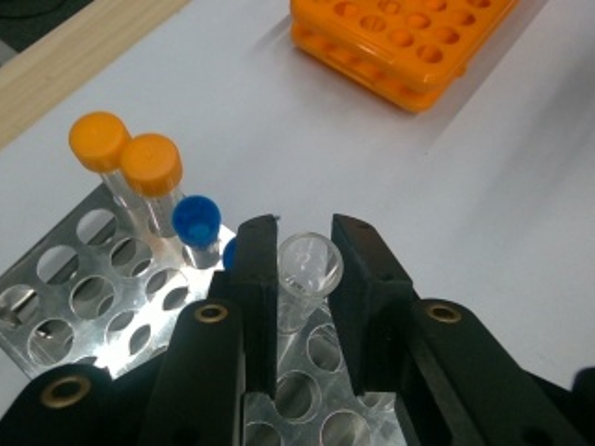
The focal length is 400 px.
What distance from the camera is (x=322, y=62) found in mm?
326

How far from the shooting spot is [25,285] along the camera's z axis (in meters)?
0.168

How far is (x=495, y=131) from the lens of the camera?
30.8cm

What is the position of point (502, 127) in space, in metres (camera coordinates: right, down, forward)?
(0.151, -0.071, 0.310)

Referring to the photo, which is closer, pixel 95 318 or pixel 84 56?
pixel 95 318

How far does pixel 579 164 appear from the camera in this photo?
0.300 meters

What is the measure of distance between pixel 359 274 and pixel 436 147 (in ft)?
0.789

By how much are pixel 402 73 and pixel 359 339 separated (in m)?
0.232

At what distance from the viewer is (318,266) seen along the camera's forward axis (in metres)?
0.086

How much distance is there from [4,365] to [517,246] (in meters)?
0.323

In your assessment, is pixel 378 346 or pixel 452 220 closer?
pixel 378 346

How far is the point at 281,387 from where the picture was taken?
0.158m

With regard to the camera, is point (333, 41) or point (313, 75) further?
point (313, 75)

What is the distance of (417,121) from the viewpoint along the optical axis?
308 millimetres

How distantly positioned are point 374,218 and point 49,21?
147.5cm

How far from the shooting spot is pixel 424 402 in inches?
2.63

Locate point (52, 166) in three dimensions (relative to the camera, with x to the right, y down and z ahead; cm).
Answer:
(-17.5, -4.1, 27.3)

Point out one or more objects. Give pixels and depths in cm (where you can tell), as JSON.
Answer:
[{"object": "metal rack", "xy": [62, 298], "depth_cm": 16.7}, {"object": "clear uncapped tube", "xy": [309, 268]}, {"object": "blue-capped tube", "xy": [198, 220], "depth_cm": 13.3}]
